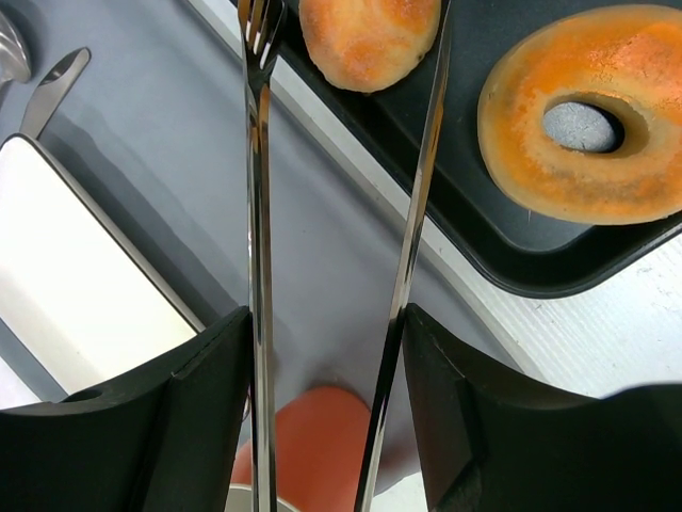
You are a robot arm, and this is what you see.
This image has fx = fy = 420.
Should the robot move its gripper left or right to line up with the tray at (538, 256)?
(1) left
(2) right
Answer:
2
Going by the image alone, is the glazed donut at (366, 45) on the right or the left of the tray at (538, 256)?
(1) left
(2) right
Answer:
1
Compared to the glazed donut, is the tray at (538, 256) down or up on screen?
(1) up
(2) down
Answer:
2
